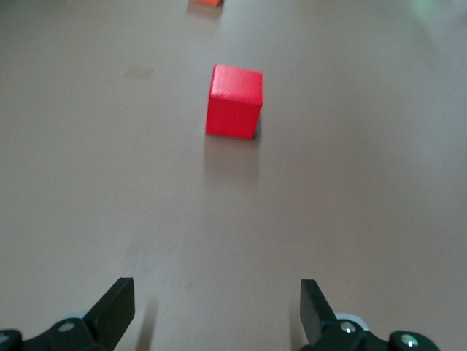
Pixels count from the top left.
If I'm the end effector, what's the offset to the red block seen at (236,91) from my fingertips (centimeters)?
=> right: 1.0 centimetres; up: 13.1 centimetres; forward: 10.0 centimetres
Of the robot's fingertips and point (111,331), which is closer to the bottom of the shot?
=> point (111,331)
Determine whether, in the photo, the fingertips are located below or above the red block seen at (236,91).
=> below
